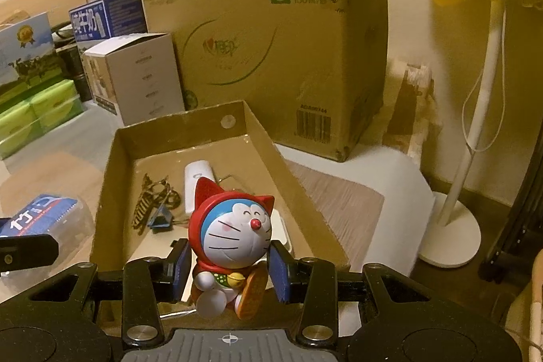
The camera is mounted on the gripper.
the cat figurine longest visible dimension = 5.6cm
the cat figurine width, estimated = 3.3cm
distant one of the cat figurine, the blue label seen at 46,209 = the blue label
